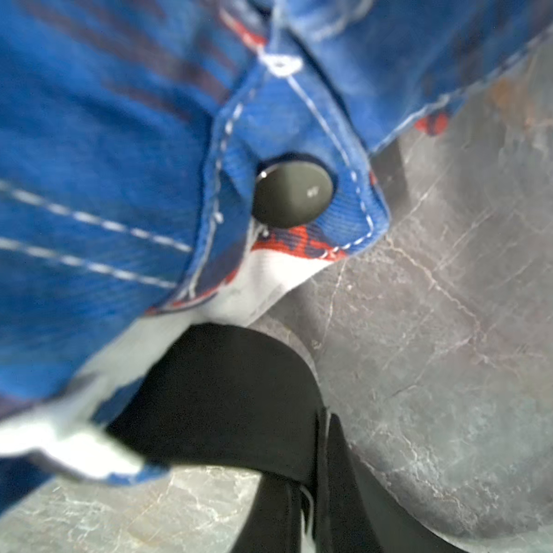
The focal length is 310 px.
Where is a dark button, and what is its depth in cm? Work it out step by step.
Pixel: (292, 194)
Endpoints: (292, 228), (294, 159)
Size in pixels = sqrt((294 - 292)**2 + (228 - 159)**2) = 69 px
Real size ~ 1.5 cm
Distance = focal length * real size / size in pixels = 310 * 1.5 / 69 = 6.7 cm
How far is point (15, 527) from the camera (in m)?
0.113
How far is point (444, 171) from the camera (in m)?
0.084
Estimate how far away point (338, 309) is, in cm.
9.7
